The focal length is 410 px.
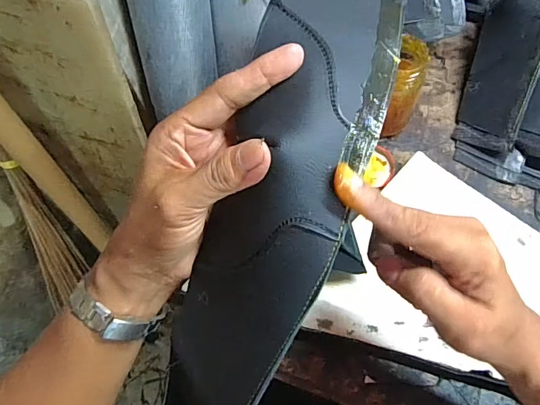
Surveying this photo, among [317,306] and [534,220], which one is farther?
[534,220]

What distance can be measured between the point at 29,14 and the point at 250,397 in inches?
21.19

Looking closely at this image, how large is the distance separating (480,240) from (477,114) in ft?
1.04

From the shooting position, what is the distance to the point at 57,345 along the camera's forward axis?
0.26 metres

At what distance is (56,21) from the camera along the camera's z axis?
1.669 feet

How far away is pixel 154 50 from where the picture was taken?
0.55 metres

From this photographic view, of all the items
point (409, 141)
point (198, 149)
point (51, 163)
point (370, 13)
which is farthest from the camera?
point (51, 163)

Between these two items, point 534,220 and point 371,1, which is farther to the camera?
point 534,220

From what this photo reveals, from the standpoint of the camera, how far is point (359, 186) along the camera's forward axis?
0.20 meters

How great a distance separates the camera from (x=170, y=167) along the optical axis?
223 mm

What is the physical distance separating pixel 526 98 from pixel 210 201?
0.39 metres

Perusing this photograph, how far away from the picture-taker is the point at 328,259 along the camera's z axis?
0.21 m

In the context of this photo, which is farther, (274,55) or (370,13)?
(370,13)

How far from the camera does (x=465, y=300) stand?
202mm

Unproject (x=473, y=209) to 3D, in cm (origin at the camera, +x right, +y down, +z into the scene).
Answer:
(20.7, 0.7, 41.1)

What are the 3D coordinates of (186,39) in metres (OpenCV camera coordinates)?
(-0.108, -0.214, 0.540)

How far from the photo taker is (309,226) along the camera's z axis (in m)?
0.20

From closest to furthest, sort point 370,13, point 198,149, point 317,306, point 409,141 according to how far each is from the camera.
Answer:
1. point 198,149
2. point 370,13
3. point 317,306
4. point 409,141

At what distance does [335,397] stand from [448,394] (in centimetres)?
10.0

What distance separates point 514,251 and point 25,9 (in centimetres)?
62.5

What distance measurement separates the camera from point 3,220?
2.899ft

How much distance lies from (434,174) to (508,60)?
0.16 metres

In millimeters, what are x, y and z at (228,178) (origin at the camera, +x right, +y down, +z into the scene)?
(-20, -12, 202)
